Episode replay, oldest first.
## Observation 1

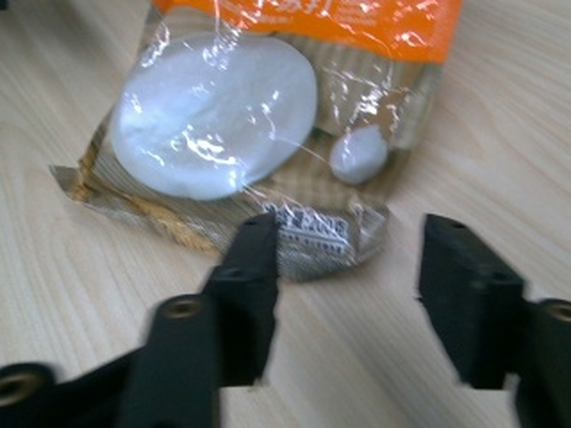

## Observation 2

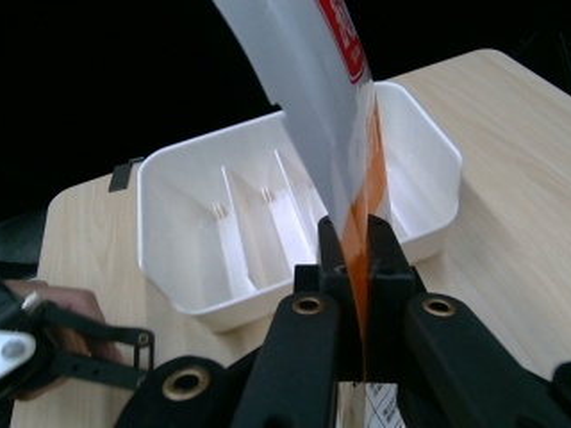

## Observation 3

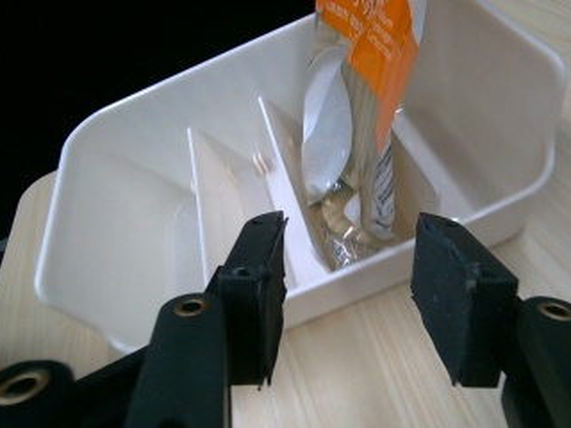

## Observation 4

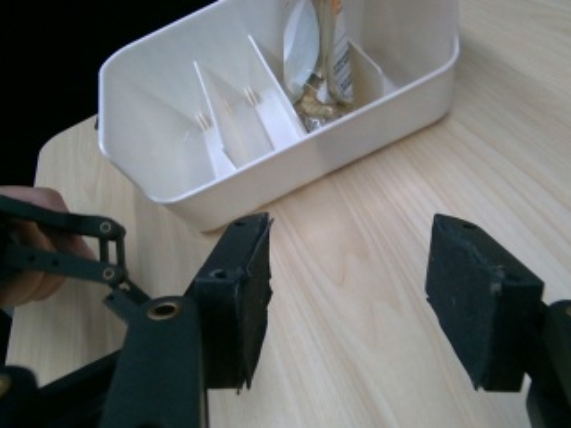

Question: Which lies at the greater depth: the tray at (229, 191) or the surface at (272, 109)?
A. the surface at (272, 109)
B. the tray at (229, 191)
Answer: A.

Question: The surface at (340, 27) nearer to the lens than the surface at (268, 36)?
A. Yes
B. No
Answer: A.

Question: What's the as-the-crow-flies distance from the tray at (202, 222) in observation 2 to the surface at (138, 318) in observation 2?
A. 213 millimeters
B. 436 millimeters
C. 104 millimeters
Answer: C.

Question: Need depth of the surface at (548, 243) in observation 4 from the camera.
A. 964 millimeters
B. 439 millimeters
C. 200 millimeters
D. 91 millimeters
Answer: C.

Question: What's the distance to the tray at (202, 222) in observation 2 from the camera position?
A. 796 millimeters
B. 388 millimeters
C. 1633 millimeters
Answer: B.

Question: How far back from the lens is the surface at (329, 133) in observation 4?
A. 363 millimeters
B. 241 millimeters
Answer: B.

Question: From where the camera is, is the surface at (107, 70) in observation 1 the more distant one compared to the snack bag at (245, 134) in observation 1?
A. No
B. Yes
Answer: B.

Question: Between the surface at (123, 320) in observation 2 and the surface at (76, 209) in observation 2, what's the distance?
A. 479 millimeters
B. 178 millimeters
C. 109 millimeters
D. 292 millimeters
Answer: B.

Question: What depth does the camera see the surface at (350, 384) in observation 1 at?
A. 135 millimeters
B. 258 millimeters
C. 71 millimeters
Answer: A.

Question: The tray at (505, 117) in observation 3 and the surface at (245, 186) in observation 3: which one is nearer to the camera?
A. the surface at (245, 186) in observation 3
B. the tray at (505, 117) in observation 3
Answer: B.

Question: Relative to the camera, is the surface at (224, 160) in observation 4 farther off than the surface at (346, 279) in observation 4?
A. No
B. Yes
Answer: B.

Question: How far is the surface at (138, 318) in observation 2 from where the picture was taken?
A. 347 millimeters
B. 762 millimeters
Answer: A.

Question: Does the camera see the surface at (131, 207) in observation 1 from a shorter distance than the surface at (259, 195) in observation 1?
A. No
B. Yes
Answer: A.

